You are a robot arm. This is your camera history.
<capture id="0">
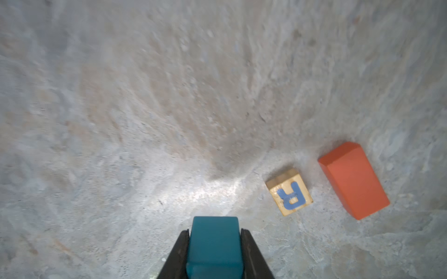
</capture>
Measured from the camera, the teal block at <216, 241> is 3.4 inches away.
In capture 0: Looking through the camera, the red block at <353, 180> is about 5.2 inches away.
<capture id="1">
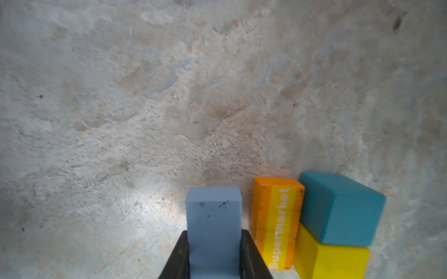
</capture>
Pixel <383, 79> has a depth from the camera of 3.9 inches.
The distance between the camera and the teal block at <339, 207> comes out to 3.2 inches.
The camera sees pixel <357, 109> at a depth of 4.0 inches.
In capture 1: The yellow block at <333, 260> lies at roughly 3.4 inches from the camera.
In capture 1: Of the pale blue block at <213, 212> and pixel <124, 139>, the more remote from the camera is pixel <124, 139>.
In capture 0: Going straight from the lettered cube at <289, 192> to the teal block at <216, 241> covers 3.4 inches.
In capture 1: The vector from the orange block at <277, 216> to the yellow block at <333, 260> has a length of 1.4 inches.
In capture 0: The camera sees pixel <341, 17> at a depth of 4.7 inches.
